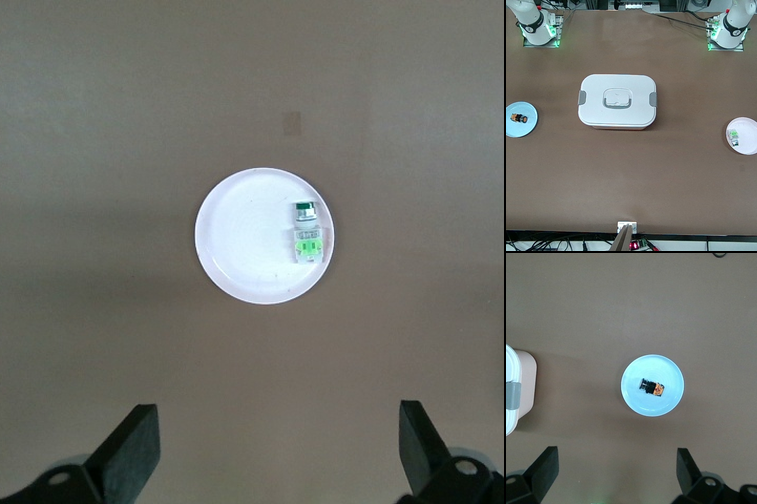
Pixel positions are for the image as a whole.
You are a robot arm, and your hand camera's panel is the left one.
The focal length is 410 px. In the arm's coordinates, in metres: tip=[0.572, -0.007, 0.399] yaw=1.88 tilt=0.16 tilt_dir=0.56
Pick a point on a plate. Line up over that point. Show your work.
Plate: at (243, 238)
Going straight down, the gripper lands at: (288, 231)
Gap right in the picture ≈ -0.061 m
Gap up in the picture ≈ -0.007 m
Picture right, in the arm's axes = (cos(yaw), sin(yaw)) = (cos(1.88), sin(1.88)) = (-0.304, 0.953)
Picture up, in the arm's axes = (-sin(yaw), cos(yaw)) = (-0.953, -0.304)
Move = gap right × picture right + gap up × picture up = -0.061 × (-0.304, 0.953) + (-0.007) × (-0.953, -0.304) = (0.025, -0.056) m
New position = tip + move = (0.572, -0.007) + (0.025, -0.056) = (0.597, -0.063) m
Length of the move = √(0.025² + (-0.056)²) = 0.061 m
Lined up before moving (within 0.02 m)? 0.061 ≥ 0.02, so no
